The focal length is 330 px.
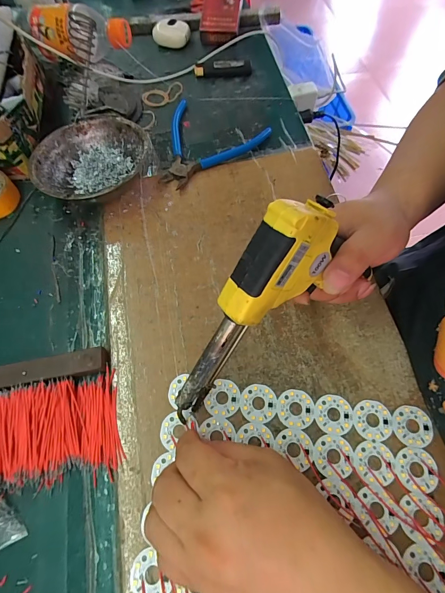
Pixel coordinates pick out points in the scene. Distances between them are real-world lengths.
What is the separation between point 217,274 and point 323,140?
2.224 feet

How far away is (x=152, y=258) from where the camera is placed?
1.096 feet

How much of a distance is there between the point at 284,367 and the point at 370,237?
12.9 centimetres

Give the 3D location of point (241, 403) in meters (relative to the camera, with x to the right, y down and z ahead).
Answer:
(0.016, 0.089, 0.275)

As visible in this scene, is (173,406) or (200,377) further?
(173,406)

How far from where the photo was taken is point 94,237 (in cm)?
35.3

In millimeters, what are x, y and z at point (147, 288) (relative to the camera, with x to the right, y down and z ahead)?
(-74, -9, 321)

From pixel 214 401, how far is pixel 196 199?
0.218 m

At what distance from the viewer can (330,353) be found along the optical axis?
0.954 ft

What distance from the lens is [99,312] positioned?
31.7 cm

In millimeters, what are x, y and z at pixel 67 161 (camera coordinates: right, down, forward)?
(-185, -161, 383)

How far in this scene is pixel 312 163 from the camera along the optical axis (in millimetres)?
381

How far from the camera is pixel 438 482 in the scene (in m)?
0.246

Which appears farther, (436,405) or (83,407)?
(83,407)

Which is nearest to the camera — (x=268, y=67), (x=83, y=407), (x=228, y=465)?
(x=228, y=465)

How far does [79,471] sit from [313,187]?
1.163ft

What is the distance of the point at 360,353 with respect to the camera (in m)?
0.289

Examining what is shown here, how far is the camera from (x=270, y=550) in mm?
171

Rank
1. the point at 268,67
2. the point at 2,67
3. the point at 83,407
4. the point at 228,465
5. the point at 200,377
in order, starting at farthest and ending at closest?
the point at 268,67
the point at 2,67
the point at 83,407
the point at 200,377
the point at 228,465

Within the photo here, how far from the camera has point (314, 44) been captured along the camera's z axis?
567 millimetres

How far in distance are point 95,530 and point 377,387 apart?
247mm

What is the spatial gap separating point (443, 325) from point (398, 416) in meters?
0.082

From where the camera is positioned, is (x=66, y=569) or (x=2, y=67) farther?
(x=2, y=67)
